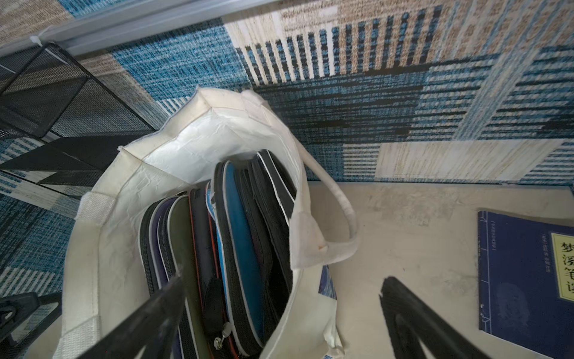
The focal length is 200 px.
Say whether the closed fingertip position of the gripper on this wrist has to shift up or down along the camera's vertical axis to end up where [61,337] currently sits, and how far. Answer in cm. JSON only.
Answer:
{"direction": "down", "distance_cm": 8.1}

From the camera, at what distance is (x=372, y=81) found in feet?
0.950

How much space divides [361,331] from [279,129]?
1.114 ft

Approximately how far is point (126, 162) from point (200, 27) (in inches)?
8.09

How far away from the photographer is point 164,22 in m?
0.227

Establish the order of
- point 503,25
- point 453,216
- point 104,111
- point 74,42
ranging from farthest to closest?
point 104,111
point 453,216
point 74,42
point 503,25

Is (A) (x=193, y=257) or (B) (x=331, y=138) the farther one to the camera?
(B) (x=331, y=138)

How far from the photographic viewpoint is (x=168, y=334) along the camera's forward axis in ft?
0.267

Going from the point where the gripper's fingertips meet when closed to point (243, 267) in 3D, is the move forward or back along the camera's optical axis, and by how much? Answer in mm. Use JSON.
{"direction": "forward", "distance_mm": 143}

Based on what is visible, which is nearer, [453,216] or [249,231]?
[249,231]

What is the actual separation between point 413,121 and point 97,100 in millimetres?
619

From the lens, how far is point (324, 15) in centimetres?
23.4

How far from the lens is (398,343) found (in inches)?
3.27

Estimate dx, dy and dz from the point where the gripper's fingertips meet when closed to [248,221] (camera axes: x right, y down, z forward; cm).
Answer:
(-4.7, 0.3, 17.1)

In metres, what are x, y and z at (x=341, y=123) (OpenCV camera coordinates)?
(0.103, -0.091, 0.364)

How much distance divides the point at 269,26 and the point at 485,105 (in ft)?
1.039

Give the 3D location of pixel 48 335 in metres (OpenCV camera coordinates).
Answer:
(-0.579, 0.362, 0.495)

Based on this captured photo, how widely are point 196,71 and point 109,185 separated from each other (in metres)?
0.206

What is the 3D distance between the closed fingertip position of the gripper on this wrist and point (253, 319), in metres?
0.170

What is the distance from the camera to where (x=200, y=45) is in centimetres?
28.9

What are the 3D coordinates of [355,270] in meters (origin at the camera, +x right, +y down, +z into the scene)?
(0.135, 0.164, 0.382)

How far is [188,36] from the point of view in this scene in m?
0.281

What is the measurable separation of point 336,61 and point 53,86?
0.443 metres

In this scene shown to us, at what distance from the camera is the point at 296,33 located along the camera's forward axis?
254 mm

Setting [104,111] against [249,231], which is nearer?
[249,231]

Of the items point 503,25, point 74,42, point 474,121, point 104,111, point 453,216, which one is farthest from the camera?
point 104,111

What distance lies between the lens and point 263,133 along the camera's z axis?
0.276 metres
